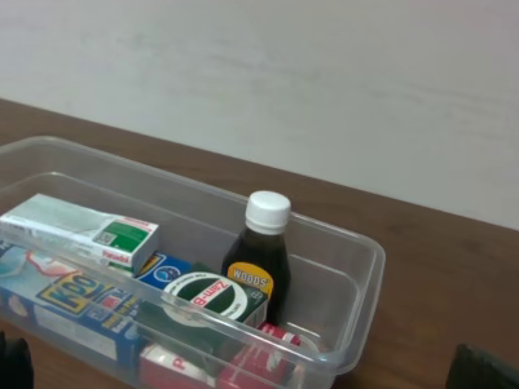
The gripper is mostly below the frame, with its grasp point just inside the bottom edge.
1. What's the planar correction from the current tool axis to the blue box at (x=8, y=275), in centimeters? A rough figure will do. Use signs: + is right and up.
[-17, -10]
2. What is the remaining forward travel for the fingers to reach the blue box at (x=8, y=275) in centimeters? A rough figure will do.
19
